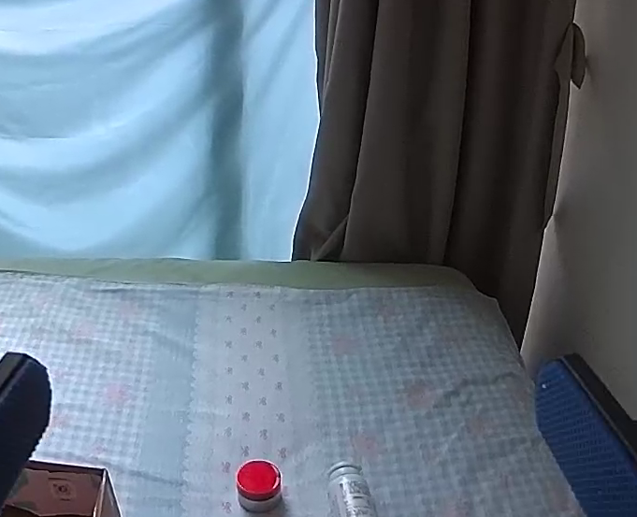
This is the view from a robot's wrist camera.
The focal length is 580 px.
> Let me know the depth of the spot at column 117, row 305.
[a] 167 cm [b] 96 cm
b
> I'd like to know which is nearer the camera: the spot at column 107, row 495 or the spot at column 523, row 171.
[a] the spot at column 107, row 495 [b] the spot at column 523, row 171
a
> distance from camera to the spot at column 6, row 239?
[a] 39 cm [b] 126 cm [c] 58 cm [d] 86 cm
b
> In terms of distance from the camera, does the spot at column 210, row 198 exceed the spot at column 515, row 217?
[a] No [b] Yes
b
